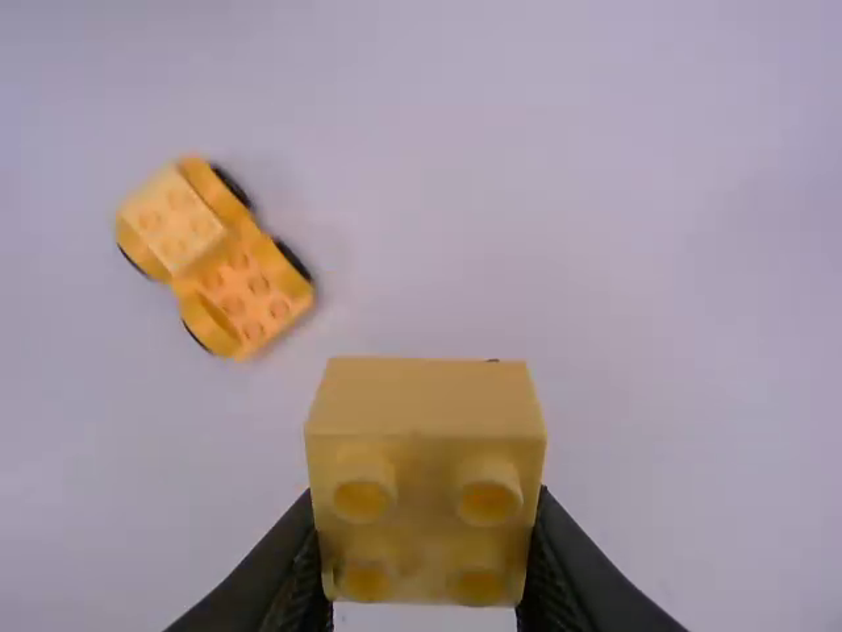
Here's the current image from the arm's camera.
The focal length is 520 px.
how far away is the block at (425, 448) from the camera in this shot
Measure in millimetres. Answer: 68 mm
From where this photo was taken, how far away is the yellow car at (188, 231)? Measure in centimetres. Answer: 22.7 cm
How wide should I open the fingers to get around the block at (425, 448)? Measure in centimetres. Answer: 3.2 cm
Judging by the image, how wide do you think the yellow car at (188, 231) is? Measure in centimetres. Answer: 4.9 cm
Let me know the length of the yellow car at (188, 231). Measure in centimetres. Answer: 8.8 cm
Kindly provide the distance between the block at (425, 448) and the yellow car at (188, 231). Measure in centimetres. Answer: 19.9 cm
